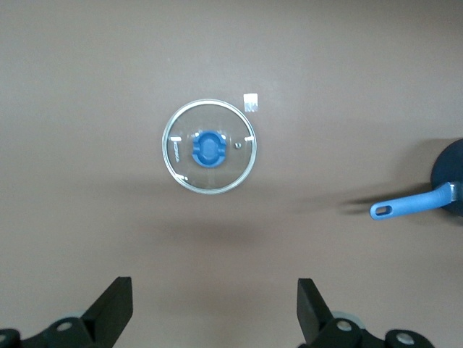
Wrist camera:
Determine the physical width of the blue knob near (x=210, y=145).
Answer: 5.8 cm
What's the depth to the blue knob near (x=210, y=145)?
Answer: 49.7 cm
